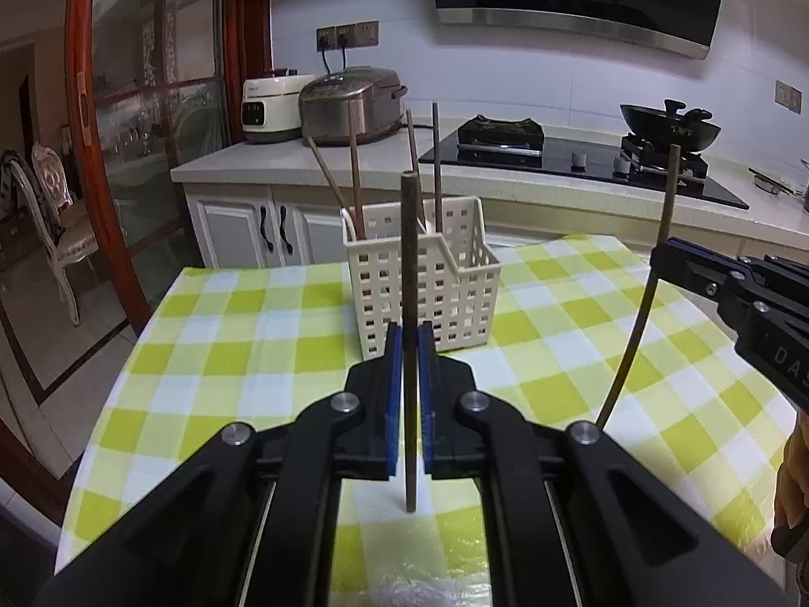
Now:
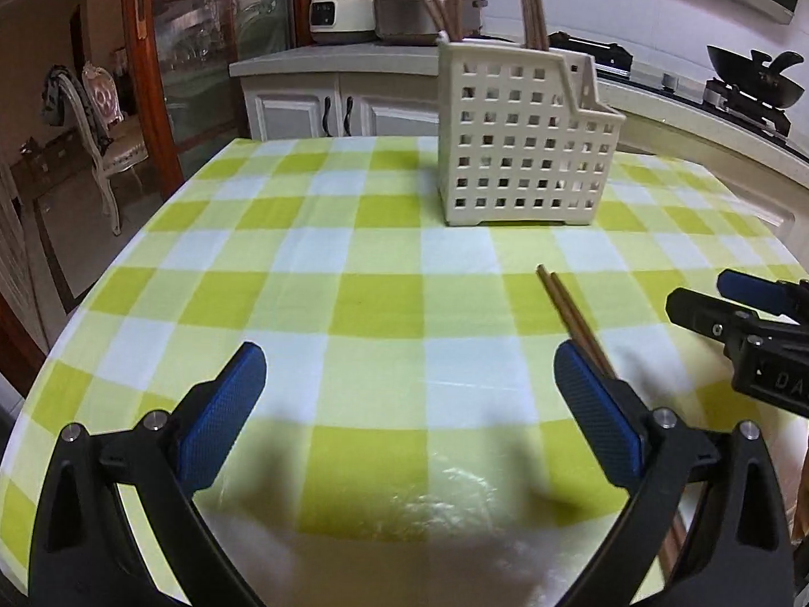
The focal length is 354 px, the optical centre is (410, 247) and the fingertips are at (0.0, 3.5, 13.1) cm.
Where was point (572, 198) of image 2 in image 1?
[466, 330]
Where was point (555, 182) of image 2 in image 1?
[448, 323]
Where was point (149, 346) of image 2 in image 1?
[158, 476]
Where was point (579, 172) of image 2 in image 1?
[468, 312]
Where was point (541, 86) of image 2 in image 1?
[424, 260]
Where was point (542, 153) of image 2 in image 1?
[433, 307]
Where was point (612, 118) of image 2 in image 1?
[491, 268]
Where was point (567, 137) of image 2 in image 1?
[452, 291]
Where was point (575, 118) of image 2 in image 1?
[458, 276]
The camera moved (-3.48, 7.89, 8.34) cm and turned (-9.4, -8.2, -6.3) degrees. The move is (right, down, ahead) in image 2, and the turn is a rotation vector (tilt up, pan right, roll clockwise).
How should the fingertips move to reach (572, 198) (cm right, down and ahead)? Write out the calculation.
Match in image 1: (466, 330)
Lens distortion: too large to triangulate
Depth by eye ≈ 27.9 cm
Right of the camera ≈ 13.9 cm
Down from the camera ≈ -4.2 cm
From the fingertips = (right, down, depth) − fingertips = (13.9, -4.2, 27.9) − (0.0, 3.5, 13.1) = (13.9, -7.7, 14.8) cm
Between the fingers? no
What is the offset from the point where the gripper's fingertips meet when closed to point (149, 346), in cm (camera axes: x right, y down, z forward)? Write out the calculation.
Match in image 1: (158, 476)
Lens distortion: too large to triangulate
Depth by eye ≈ 18.4 cm
Right of the camera ≈ -17.6 cm
Down from the camera ≈ 6.7 cm
From the fingertips = (right, down, depth) − fingertips = (-17.6, 6.7, 18.4) − (0.0, 3.5, 13.1) = (-17.6, 3.2, 5.3) cm
Between the fingers? no
